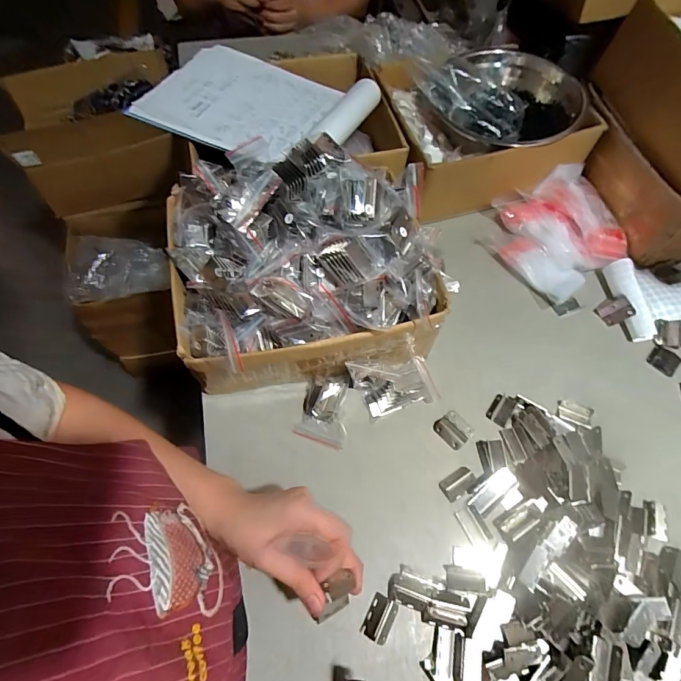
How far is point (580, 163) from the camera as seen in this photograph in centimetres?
65.4

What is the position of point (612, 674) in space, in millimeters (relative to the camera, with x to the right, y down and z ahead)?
(264, 324, 395)

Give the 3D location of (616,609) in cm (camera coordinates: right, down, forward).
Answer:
(28.1, 27.4, 41.4)

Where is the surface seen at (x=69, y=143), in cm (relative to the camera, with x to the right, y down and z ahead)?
(-75.3, -55.0, 113.4)

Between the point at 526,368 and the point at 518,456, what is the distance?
0.126m

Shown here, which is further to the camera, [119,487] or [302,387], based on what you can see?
[302,387]

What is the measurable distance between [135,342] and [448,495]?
1.044 metres

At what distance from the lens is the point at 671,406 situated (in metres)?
0.542

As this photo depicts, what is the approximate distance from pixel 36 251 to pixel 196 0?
131.9 cm

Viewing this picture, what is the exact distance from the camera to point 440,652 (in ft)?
1.357

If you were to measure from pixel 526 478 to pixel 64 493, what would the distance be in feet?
1.528

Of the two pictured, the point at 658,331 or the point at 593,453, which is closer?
the point at 593,453

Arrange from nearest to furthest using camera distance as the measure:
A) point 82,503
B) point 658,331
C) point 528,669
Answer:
point 82,503 < point 528,669 < point 658,331

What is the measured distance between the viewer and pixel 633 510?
47.7cm

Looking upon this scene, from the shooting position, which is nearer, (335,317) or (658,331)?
(335,317)

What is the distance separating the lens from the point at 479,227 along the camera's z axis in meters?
0.669

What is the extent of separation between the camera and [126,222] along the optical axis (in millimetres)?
1275

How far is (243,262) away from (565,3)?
0.637 m

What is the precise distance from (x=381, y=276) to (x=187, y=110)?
0.456 metres

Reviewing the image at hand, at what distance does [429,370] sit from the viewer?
559 millimetres

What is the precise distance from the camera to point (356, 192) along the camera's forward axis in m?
0.413

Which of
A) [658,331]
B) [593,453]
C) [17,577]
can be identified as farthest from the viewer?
[658,331]

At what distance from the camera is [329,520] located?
0.363 metres
